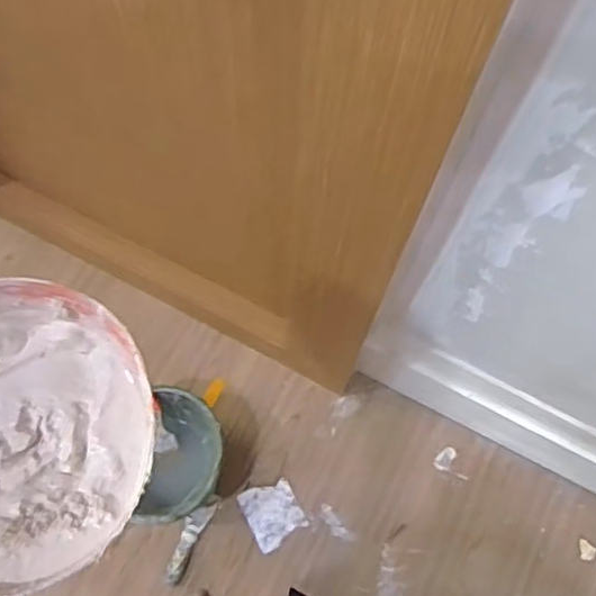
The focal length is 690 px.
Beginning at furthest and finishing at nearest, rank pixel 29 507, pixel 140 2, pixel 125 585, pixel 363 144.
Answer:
pixel 125 585, pixel 140 2, pixel 363 144, pixel 29 507

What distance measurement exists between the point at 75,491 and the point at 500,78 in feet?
1.617

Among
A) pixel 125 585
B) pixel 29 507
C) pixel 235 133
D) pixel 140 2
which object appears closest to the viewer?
pixel 29 507

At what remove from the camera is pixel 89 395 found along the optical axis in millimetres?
520

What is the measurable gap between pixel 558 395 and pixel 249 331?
1.971ft

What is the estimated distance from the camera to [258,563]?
54.57 inches

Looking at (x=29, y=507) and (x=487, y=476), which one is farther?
(x=487, y=476)

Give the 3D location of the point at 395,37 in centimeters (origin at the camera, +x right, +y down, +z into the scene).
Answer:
(7.3, -19.6, 52.3)

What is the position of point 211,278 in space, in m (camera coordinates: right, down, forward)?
(-0.175, -0.040, 1.411)

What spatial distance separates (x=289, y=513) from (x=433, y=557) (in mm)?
301

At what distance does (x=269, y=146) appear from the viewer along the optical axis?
2.748 ft

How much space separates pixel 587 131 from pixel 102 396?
470 millimetres

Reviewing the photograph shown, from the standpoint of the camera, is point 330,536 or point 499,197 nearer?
point 499,197

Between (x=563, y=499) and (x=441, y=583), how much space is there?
30.4 cm

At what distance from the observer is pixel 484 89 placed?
642 millimetres

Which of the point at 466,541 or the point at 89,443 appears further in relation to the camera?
the point at 466,541

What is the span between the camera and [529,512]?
1.422 m

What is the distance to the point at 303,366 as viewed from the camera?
136.3cm

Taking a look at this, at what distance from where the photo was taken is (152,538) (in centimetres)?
140.1

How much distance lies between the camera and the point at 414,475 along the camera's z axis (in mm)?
1450

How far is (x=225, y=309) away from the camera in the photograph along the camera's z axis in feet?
4.805

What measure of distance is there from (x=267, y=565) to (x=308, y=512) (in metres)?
0.131

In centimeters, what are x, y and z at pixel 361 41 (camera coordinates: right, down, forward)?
(5.0, -20.1, 54.3)
